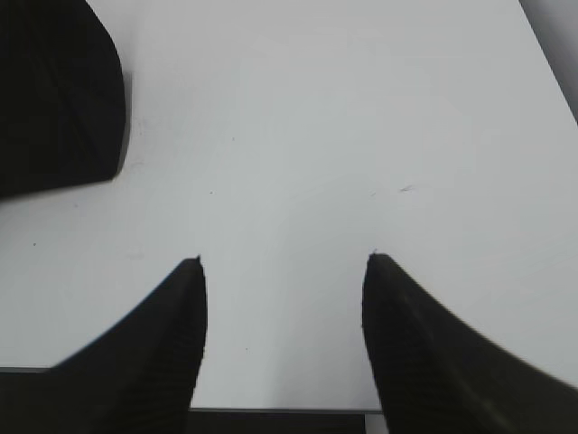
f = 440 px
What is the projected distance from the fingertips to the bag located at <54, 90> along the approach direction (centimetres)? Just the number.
24.5
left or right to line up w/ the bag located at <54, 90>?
left
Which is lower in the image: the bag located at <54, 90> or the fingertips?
the fingertips
